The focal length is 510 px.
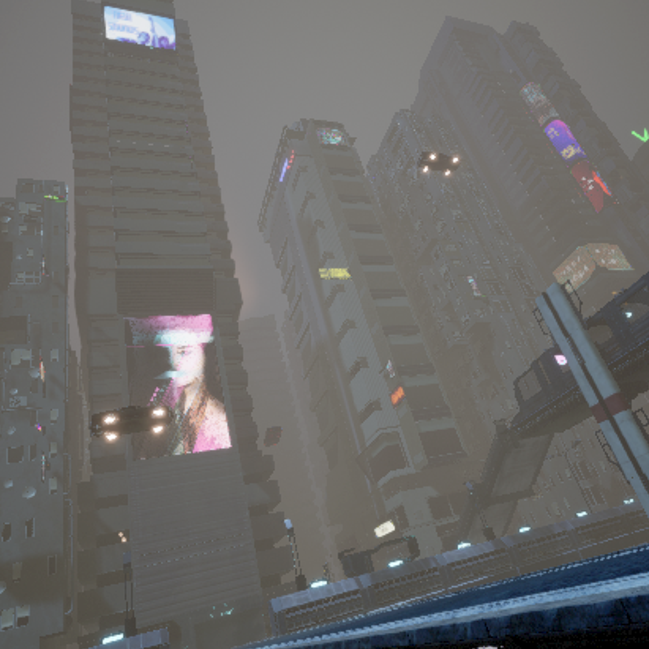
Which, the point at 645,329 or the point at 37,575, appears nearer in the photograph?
the point at 645,329

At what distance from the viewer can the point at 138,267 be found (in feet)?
162

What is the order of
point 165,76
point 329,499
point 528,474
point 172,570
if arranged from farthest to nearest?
1. point 329,499
2. point 165,76
3. point 528,474
4. point 172,570

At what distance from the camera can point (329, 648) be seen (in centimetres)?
620

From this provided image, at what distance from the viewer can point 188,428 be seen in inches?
2545

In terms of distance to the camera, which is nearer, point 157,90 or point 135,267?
point 135,267

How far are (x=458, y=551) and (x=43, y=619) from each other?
1180 inches

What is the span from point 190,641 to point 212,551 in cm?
627

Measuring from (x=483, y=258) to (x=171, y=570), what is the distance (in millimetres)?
59332

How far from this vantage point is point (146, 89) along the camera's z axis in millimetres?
64426

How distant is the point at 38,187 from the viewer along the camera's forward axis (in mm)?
56795

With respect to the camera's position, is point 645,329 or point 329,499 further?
point 329,499

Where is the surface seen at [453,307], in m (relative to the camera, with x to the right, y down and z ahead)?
(19.31, -2.47, 74.43)

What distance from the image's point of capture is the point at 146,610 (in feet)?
121

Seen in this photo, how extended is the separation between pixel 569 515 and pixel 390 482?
22.1m

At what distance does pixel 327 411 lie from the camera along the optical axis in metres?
77.4

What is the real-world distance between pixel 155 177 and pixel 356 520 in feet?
168

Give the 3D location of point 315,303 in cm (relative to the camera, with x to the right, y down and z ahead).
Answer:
(-136, -308, 7897)

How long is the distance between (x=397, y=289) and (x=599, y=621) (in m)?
68.8

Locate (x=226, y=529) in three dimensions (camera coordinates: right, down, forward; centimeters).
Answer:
(-800, 1696, 4146)

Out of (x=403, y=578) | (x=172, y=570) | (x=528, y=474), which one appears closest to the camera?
(x=403, y=578)

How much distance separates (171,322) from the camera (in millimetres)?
68906

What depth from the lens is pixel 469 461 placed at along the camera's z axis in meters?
61.2
